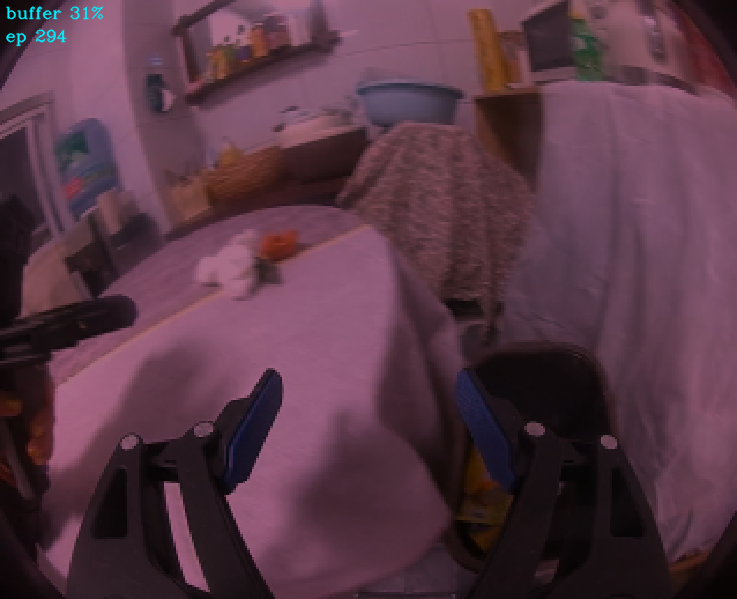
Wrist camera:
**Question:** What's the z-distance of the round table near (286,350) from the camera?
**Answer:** Roughly 21.3 centimeters.

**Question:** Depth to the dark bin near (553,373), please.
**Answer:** Roughly 34.2 centimeters.

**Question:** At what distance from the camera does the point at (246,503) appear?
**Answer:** Roughly 11.6 centimeters.

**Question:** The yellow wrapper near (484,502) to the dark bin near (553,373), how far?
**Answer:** Roughly 23.9 centimeters.

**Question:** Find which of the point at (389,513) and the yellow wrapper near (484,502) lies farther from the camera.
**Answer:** The yellow wrapper near (484,502).

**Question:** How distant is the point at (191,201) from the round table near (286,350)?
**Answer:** Roughly 107.3 centimeters.

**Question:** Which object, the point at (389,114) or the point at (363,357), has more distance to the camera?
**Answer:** The point at (389,114).

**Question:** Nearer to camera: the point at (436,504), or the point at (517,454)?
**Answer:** The point at (517,454).

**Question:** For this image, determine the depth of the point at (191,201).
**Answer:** Roughly 94.0 centimeters.

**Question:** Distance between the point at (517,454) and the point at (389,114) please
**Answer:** Roughly 87.2 centimeters.

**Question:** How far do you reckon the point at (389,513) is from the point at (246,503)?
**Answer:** Roughly 8.8 centimeters.

